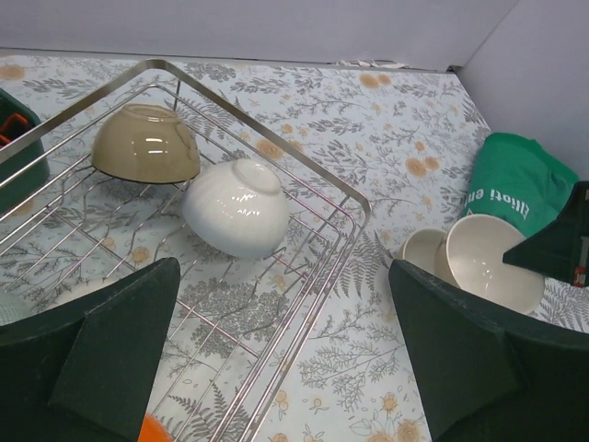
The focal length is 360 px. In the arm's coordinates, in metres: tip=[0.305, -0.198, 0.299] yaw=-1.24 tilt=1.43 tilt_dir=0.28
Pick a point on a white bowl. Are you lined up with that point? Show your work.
White bowl: at (236, 206)
Where the gripper would land if lowered straight down: (199, 372)
Error right in the picture ~ 0.003 m
Error up in the picture ~ 0.132 m
Picture right, in the arm's axes = (cos(yaw), sin(yaw)) = (cos(-1.24), sin(-1.24)) = (0.325, -0.946)
Picture up, in the arm's axes = (-sin(yaw), cos(yaw)) = (0.946, 0.325)
Move = error right * picture right + error up * picture up = 0.003 * (0.325, -0.946) + 0.132 * (0.946, 0.325) = (0.126, 0.040) m
Goal = tip + move = (0.305, -0.198) + (0.126, 0.040) = (0.431, -0.158) m
Distance to move = sqrt(0.126**2 + 0.040**2) = 0.132 m
Lined up (within 0.02 m)? 0.132 >= 0.02, so no
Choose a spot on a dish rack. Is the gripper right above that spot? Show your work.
Dish rack: at (90, 226)
Where the gripper would land if lowered straight down: (199, 372)
Error right in the picture ~ -0.142 m
Error up in the picture ~ 0.147 m
Picture right, in the arm's axes = (cos(yaw), sin(yaw)) = (cos(-1.24), sin(-1.24)) = (0.325, -0.946)
Picture up, in the arm's axes = (-sin(yaw), cos(yaw)) = (0.946, 0.325)
Move = error right * picture right + error up * picture up = -0.142 * (0.325, -0.946) + 0.147 * (0.946, 0.325) = (0.093, 0.182) m
Goal = tip + move = (0.305, -0.198) + (0.093, 0.182) = (0.398, -0.016) m
Distance to move = sqrt(0.093**2 + 0.182**2) = 0.204 m
Lined up (within 0.02 m)? 0.204 >= 0.02, so no
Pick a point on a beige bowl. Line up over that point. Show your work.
Beige bowl: at (144, 145)
Where the gripper would land if lowered straight down: (199, 372)
Error right in the picture ~ -0.092 m
Error up in the picture ~ 0.183 m
Picture right, in the arm's axes = (cos(yaw), sin(yaw)) = (cos(-1.24), sin(-1.24)) = (0.325, -0.946)
Picture up, in the arm's axes = (-sin(yaw), cos(yaw)) = (0.946, 0.325)
Move = error right * picture right + error up * picture up = -0.092 * (0.325, -0.946) + 0.183 * (0.946, 0.325) = (0.143, 0.147) m
Goal = tip + move = (0.305, -0.198) + (0.143, 0.147) = (0.448, -0.051) m
Distance to move = sqrt(0.143**2 + 0.147**2) = 0.205 m
Already lined up (within 0.02 m)? 0.205 >= 0.02, so no
